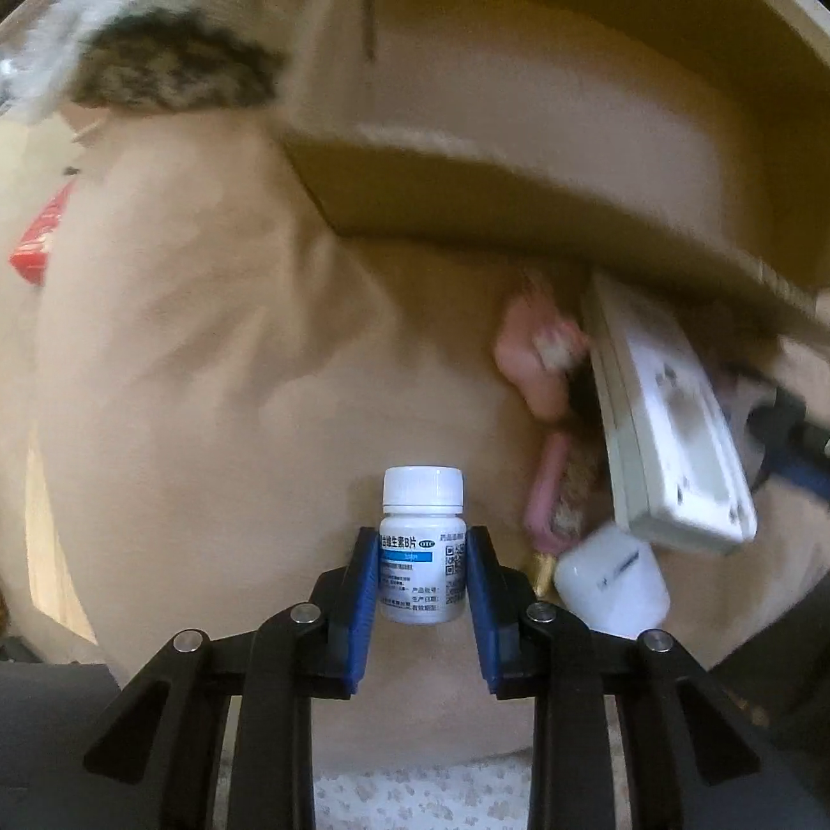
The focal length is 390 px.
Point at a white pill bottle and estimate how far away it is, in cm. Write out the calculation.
Pixel: (424, 500)
Edges: (380, 545), (464, 545)
Apparent size = 464 − 380 = 84 px
Real size ≈ 2.4 cm
Depth = focal length × real size / apparent size = 390 × 2.4 / 84 = 11.1 cm
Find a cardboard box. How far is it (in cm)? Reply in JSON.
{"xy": [689, 148], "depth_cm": 14.4}
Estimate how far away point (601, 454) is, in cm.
14.8
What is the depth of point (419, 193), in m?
0.09
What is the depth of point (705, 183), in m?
0.15
